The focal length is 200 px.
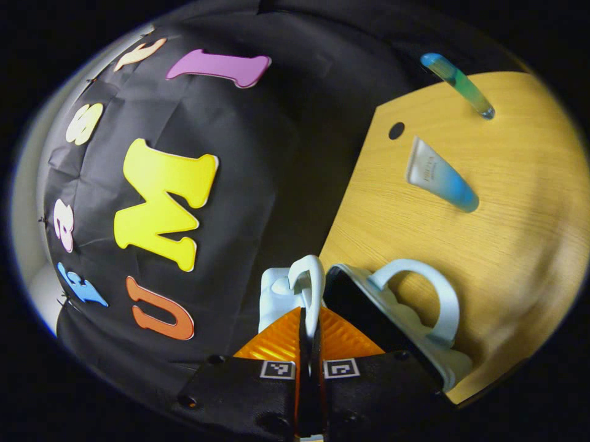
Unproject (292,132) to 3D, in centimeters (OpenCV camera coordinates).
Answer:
(-1.1, -24.9, 44.0)

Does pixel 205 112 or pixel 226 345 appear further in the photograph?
pixel 226 345

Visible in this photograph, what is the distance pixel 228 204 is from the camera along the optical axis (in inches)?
18.21

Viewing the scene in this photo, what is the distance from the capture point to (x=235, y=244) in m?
0.49

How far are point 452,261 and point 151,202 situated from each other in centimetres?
65.9

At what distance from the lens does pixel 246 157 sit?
17.39 inches

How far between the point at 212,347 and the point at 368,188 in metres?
0.83

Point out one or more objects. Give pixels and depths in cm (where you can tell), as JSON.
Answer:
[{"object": "white-to-blue tube", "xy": [442, 182], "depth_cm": 14.0}, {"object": "slim teal tube", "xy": [458, 85]}, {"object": "wooden table", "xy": [509, 245]}, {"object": "small pale suitcase", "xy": [411, 318]}]

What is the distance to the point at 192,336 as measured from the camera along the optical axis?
541mm

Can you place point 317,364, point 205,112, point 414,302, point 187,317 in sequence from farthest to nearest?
point 187,317
point 205,112
point 414,302
point 317,364

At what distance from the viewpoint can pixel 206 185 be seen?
1.453ft

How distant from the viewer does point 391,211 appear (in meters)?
0.34

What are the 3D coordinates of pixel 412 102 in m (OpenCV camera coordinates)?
(0.279, -0.335, 0.327)

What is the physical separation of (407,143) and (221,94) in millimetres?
481

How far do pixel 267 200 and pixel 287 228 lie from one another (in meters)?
0.10

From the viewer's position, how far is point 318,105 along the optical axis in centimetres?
42.7

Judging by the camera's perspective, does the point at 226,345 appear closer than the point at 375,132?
No

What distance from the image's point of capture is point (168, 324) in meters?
0.52
